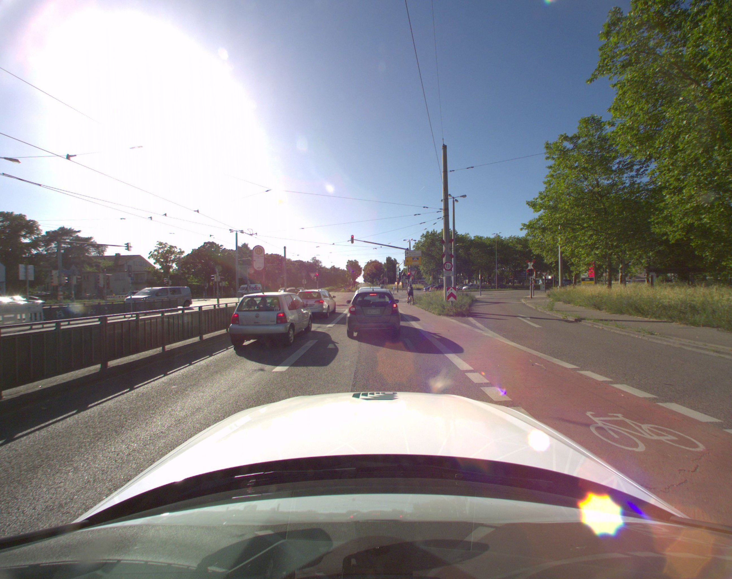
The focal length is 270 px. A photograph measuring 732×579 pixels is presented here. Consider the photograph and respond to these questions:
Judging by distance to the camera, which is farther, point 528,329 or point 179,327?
point 528,329

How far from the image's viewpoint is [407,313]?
16.0 meters

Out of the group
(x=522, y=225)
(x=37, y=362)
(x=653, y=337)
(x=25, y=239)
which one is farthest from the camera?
(x=25, y=239)

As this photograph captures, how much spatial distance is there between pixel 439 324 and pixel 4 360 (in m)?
10.7

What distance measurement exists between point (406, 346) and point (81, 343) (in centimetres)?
641

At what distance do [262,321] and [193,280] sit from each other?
278 ft

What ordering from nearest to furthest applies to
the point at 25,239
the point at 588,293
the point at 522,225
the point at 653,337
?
the point at 653,337 < the point at 588,293 < the point at 522,225 < the point at 25,239

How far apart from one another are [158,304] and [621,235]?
36.4 meters

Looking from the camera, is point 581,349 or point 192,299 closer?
point 581,349

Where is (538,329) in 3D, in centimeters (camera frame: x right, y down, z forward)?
(591, 146, 969)

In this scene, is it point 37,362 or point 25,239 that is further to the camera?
point 25,239

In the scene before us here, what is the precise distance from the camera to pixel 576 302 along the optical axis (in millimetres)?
17716

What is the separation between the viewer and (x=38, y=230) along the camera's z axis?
6142 centimetres

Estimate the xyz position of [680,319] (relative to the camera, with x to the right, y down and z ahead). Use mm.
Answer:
(10447, 1045, 9253)

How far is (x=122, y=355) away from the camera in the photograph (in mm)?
5471

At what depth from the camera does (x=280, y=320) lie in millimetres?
7212

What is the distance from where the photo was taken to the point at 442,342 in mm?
7538

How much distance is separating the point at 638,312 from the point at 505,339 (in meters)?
8.20

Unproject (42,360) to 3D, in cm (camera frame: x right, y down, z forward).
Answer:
(-499, 109, 415)

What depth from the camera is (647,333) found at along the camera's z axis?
8.24 metres

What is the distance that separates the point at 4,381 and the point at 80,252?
271ft

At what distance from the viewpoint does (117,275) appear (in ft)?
221

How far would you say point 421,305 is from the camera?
20.2 m
